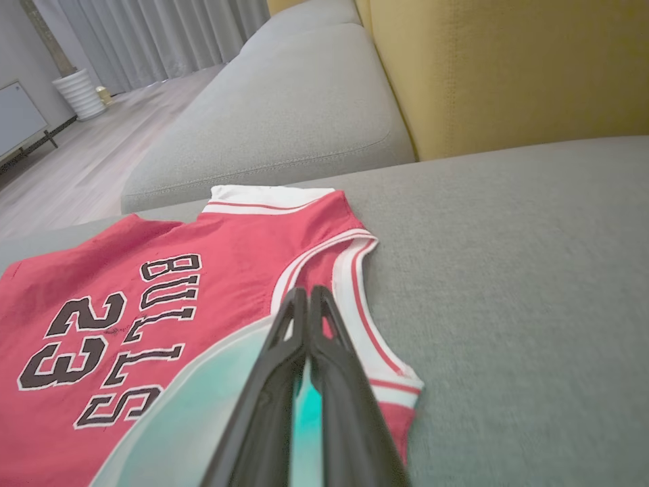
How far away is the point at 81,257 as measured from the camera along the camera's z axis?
311 millimetres

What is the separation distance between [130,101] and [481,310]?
148.82 inches

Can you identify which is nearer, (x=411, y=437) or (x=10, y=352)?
(x=411, y=437)

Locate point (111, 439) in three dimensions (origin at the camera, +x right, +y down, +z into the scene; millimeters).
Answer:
(-128, 117, 181)

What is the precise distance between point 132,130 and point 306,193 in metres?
2.483

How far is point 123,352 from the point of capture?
233 millimetres

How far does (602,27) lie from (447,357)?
0.423 meters

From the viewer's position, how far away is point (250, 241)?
302mm

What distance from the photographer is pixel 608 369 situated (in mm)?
175

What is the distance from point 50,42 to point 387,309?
3841mm

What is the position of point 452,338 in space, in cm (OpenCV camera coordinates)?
(7.8, 5.8, 20.3)

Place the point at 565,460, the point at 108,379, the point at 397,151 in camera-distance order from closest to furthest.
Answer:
1. the point at 565,460
2. the point at 108,379
3. the point at 397,151

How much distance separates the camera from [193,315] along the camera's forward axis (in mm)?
239

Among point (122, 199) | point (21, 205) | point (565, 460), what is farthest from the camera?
point (21, 205)

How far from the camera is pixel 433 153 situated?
0.539 m

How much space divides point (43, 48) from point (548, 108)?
13.012 ft

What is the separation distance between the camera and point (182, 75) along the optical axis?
350.5cm

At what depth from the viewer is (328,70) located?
81.2 cm

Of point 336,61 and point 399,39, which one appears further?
point 336,61

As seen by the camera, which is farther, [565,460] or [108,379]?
[108,379]

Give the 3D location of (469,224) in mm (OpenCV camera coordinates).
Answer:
(118, -15, 282)

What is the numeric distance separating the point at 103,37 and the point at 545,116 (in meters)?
4.229

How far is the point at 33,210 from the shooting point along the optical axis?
1.591 metres
